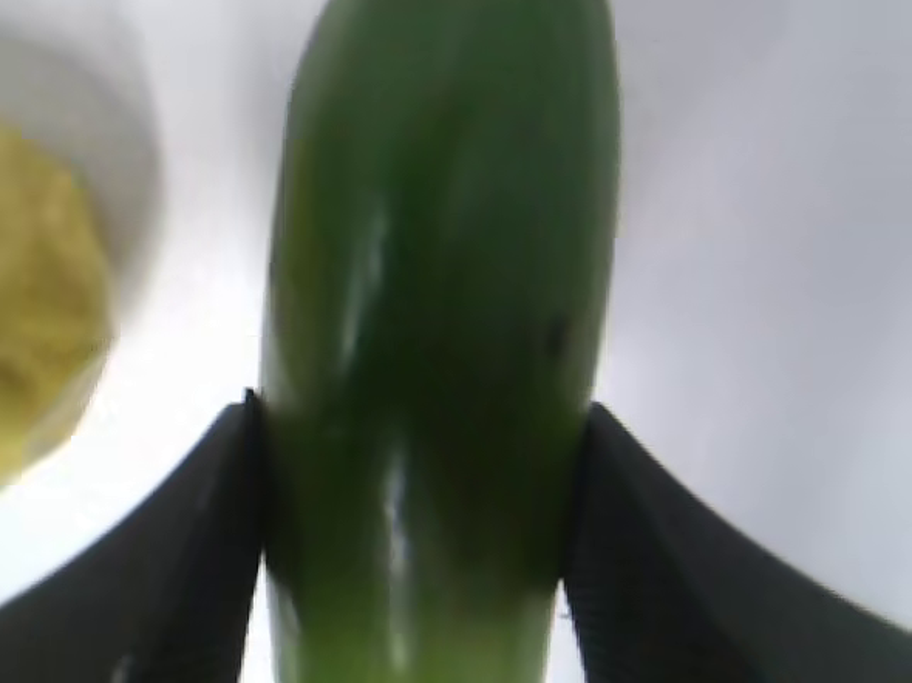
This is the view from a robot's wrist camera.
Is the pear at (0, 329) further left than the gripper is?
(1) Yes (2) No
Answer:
(1)
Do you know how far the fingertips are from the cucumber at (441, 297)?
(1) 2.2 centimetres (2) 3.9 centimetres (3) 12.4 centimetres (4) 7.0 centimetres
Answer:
(2)
